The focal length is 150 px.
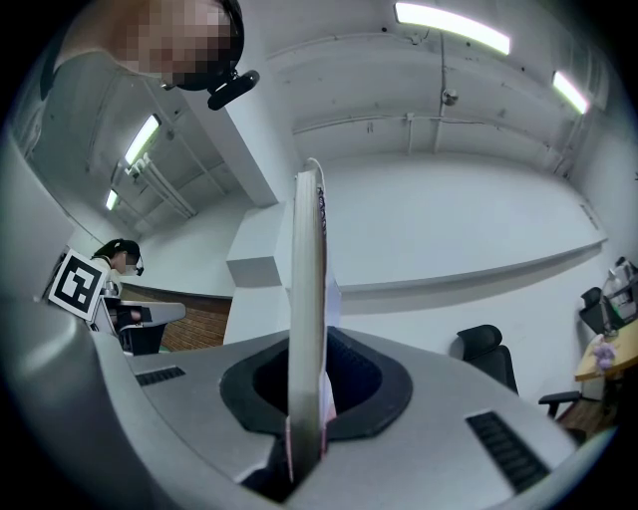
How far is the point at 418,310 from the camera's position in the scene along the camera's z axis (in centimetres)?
81.1

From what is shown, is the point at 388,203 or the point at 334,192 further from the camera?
the point at 334,192

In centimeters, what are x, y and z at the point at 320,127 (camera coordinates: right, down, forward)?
(0.1, -142.8, 141.7)

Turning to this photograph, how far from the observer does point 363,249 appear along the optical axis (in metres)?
0.97

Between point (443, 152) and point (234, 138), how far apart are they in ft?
7.39

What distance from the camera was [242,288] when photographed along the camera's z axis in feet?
3.32

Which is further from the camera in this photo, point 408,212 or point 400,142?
point 400,142

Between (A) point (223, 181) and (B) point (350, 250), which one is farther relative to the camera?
(A) point (223, 181)

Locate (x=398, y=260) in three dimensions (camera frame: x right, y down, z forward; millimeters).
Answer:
(476, 48, 861)

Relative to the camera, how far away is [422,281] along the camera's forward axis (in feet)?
2.58

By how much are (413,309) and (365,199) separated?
0.92 meters

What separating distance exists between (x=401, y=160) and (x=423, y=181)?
45.8cm

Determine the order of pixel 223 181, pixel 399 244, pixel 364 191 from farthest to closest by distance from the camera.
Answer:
pixel 223 181
pixel 364 191
pixel 399 244

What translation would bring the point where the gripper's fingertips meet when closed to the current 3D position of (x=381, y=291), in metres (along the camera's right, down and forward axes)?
(0.409, 0.203, 0.833)

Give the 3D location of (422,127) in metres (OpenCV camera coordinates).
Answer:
(1.160, -1.437, 1.218)

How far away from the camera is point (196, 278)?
130.1 cm

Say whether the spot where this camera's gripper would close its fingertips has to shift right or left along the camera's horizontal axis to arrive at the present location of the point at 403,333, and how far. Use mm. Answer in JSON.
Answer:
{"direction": "right", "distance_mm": 501}

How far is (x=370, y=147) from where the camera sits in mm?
1570

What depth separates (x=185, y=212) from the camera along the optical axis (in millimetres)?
2146

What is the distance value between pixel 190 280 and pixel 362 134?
8.236 ft

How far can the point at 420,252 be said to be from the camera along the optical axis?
0.85 metres

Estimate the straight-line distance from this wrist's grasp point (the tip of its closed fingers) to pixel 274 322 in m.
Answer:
0.84

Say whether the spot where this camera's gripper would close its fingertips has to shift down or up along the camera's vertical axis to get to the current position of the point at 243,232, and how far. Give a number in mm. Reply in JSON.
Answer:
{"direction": "up", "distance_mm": 210}

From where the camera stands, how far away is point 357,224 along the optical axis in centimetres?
109.0

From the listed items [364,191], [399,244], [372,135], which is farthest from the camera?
[372,135]

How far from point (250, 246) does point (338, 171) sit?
124.2 cm

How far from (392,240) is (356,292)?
42.3cm
